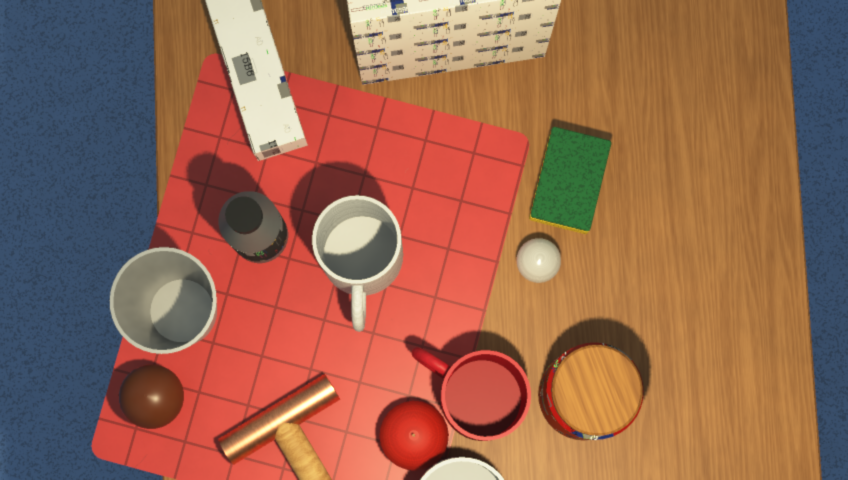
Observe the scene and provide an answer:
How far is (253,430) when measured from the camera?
4.578 ft

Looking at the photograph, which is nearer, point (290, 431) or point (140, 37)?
point (290, 431)

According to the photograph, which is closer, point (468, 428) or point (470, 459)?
point (470, 459)

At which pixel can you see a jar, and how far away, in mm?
(591, 392), 1295 mm

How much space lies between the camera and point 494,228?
1444 mm

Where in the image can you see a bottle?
(253, 227)

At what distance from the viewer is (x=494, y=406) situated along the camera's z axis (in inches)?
55.89

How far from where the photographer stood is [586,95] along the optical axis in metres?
1.461

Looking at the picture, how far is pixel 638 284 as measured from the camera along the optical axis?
143.8cm

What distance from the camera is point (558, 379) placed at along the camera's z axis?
51.05 inches

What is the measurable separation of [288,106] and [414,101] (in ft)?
0.392

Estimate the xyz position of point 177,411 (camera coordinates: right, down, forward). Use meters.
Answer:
(-0.216, 0.150, 1.390)

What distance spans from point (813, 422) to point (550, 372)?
270 millimetres

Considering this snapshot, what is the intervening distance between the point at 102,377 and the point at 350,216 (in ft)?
3.242

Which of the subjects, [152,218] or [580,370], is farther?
[152,218]

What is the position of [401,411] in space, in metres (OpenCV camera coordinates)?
(-0.019, 0.149, 1.377)

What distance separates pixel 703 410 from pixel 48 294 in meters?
1.206

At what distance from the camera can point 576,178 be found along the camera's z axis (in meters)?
1.425

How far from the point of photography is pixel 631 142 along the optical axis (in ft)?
4.773
